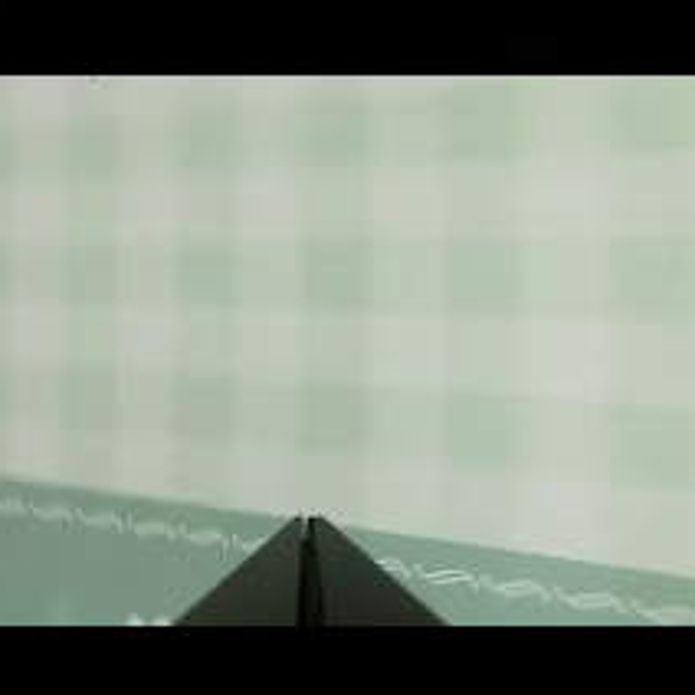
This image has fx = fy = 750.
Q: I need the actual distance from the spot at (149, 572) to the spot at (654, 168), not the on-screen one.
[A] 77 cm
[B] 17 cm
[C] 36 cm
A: C
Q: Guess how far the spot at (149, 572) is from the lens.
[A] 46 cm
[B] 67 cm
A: A
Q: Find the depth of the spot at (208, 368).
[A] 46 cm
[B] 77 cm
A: A
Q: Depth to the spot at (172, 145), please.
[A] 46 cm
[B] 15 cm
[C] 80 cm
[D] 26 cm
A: A
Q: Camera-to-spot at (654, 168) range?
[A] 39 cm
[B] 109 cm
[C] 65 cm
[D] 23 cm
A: A
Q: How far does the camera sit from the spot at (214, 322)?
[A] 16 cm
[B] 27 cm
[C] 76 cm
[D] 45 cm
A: D
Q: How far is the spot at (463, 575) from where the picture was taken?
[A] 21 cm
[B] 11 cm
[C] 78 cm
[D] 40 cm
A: D
